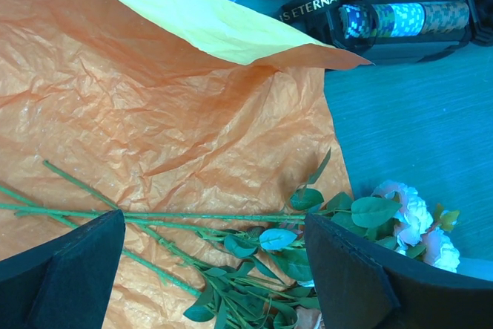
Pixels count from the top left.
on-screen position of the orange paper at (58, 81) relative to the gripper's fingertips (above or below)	above
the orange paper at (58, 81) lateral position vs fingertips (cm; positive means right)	-16.6
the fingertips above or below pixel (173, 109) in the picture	below
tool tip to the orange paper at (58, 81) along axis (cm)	21.4
